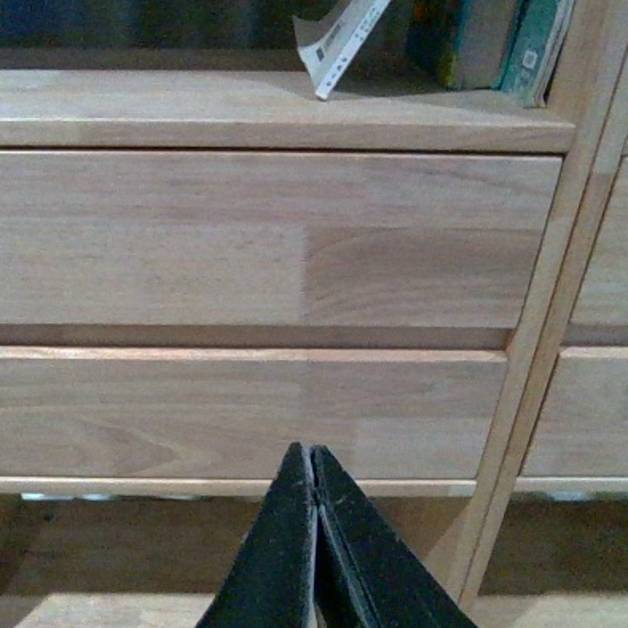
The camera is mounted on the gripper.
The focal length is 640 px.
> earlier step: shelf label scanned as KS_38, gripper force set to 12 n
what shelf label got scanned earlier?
the shelf label was scanned as KS_38.
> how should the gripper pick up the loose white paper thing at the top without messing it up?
pinch it gently, don't crease it
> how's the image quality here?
it's a bit grainy and soft, but the main shapes are still easy to make out.
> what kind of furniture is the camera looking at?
it's a light wooden unit with drawers and shelves.
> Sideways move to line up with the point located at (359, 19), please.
Compared with the fingertips, the point located at (359, 19) sits off to the side by 0.068 m right.
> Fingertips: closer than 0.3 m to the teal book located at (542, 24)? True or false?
False.
